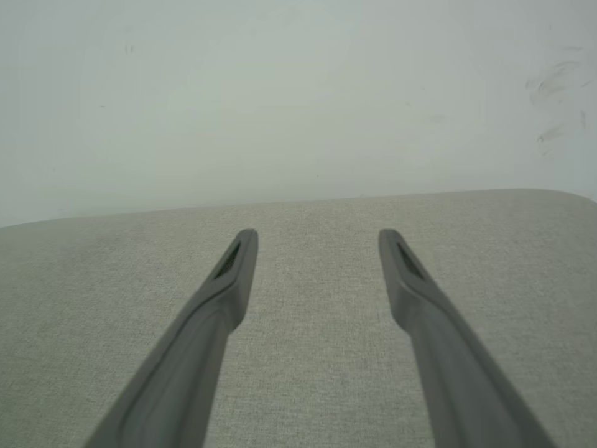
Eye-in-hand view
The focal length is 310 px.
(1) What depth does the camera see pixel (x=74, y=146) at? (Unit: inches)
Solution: 26.7
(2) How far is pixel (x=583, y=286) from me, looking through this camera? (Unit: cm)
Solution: 25.6
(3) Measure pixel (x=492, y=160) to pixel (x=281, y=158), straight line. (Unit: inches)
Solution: 16.1
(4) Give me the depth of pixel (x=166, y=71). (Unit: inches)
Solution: 22.0
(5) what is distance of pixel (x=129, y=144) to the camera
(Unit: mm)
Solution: 652
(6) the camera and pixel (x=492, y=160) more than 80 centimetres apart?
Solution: No
